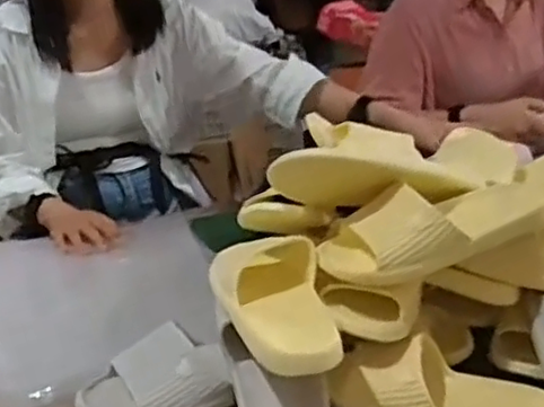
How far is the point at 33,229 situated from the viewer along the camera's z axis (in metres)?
1.256

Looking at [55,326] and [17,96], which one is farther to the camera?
[17,96]

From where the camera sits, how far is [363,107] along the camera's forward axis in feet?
4.271

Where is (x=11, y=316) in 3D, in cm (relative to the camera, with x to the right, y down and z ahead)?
(-32.1, 13.9, 89.1)

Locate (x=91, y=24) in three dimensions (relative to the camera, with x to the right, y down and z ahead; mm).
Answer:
(-317, -316, 1298)

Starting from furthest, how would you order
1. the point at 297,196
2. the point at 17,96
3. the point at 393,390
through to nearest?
the point at 17,96, the point at 297,196, the point at 393,390

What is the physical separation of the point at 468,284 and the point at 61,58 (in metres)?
0.821

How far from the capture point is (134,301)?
3.004 feet

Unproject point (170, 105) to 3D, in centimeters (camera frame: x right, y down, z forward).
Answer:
(-19.3, -18.7, 140.6)

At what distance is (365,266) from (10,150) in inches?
31.97

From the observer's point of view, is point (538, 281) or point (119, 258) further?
point (119, 258)

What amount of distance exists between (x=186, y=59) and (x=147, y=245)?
0.459 meters

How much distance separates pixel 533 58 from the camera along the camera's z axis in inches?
63.44

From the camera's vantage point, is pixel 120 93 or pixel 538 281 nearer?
pixel 538 281

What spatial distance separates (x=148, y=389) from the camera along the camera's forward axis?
748mm

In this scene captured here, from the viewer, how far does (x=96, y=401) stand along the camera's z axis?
753 mm

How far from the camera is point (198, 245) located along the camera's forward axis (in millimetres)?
1057

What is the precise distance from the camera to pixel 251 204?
33.47 inches

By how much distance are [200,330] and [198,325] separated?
1.2cm

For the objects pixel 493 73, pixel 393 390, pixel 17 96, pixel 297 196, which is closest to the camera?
pixel 393 390

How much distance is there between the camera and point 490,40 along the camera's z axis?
1.563 metres

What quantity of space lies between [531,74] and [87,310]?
43.43 inches

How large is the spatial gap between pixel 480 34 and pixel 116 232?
2.882 ft
